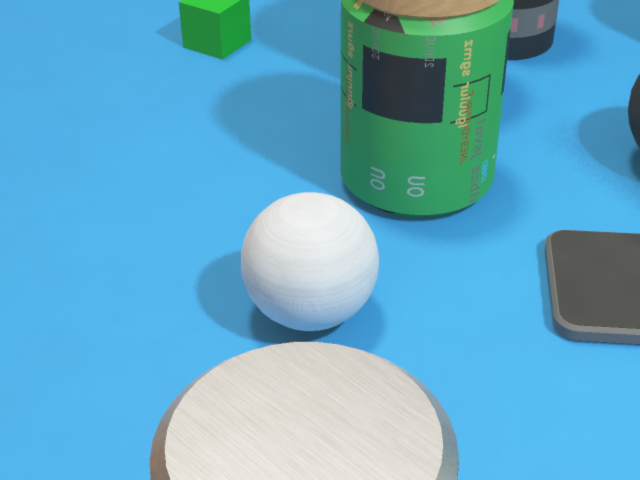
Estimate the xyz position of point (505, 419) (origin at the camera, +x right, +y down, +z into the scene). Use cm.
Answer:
(7.1, 6.8, 40.3)

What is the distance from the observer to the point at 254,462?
0.246 m

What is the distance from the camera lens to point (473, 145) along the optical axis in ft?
1.578

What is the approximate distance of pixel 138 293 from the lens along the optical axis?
46.3 cm

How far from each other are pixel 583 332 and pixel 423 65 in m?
0.130

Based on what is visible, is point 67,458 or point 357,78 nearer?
point 67,458

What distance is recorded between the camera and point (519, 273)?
47.1 centimetres

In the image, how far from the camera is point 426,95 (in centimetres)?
45.7

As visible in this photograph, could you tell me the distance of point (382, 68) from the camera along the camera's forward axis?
456 mm

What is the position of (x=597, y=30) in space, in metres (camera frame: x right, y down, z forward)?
(0.172, -0.130, 0.657)

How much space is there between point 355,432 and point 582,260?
0.240m

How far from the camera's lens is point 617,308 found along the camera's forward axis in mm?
440

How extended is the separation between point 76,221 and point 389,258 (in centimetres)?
15.1

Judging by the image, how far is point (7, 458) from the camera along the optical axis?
39.0cm

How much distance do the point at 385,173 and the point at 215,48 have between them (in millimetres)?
189

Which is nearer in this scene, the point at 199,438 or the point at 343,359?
the point at 199,438

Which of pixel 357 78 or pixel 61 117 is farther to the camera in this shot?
pixel 61 117
